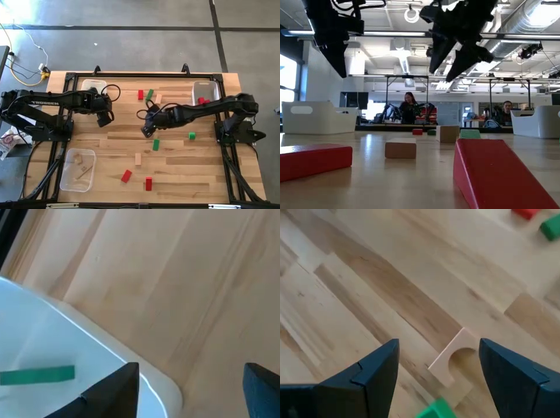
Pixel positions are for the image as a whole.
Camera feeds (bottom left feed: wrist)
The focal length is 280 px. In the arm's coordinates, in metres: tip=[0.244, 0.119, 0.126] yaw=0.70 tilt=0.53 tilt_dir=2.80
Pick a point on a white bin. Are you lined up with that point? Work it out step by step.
White bin: pixel (0, 387)
Where the gripper would land: (227, 365)
Offset right in the picture ≈ -0.229 m
Offset up in the picture ≈ -0.023 m
Picture right, in the arm's axes = (cos(yaw), sin(yaw)) = (cos(0.70), sin(0.70)) = (0.765, 0.644)
Picture up, in the arm's axes = (-sin(yaw), cos(yaw)) = (-0.644, 0.765)
Move = offset right * picture right + offset up * picture up = -0.229 * (0.765, 0.644) + (-0.023) * (-0.644, 0.765) = (-0.160, -0.165) m
Goal = tip + move = (0.244, 0.119) + (-0.160, -0.165) = (0.084, -0.046) m
Length of the move = sqrt((-0.160)^2 + (-0.165)^2) = 0.230 m
Lined up (within 0.02 m)? 0.230 >= 0.02, so no
